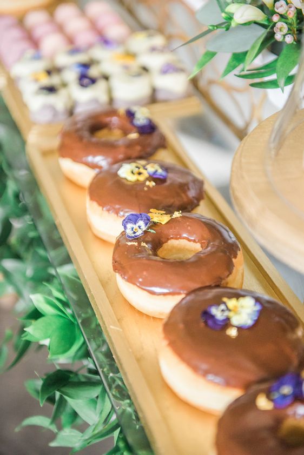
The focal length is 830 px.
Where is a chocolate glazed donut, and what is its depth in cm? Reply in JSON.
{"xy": [228, 346], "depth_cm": 51.9}
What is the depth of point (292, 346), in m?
0.522
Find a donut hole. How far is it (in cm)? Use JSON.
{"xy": [178, 249], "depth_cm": 62.0}
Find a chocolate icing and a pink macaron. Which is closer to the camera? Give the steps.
Chocolate icing: pixel (172, 271), depth ≈ 57.3 cm
Pink macaron: pixel (53, 44), depth ≈ 100.7 cm
Compare the depths: 57.3 < 100.7
Answer: chocolate icing
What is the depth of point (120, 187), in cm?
66.4
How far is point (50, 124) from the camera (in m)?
0.858
